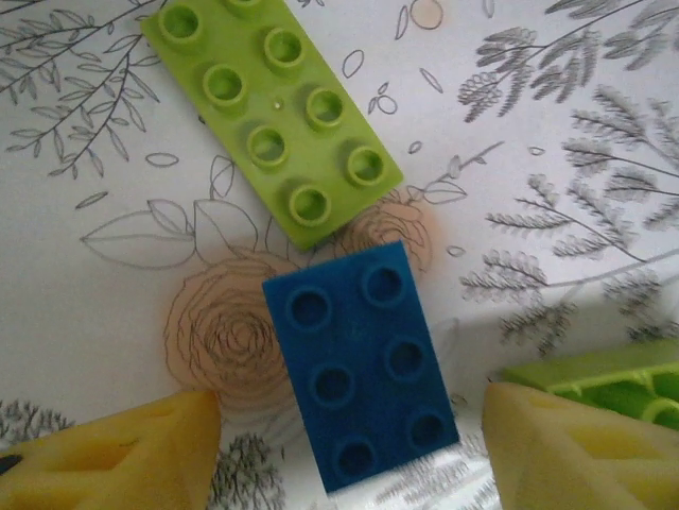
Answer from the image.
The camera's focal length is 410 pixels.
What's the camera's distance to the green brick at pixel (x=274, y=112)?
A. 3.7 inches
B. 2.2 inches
A
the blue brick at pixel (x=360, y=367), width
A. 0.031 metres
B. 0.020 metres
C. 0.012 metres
A
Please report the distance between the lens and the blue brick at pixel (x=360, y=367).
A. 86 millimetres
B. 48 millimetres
A
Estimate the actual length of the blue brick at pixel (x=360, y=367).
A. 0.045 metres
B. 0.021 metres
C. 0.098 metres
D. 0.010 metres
A
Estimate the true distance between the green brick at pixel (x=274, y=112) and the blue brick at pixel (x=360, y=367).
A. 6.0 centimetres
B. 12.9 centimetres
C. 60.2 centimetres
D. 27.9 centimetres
A
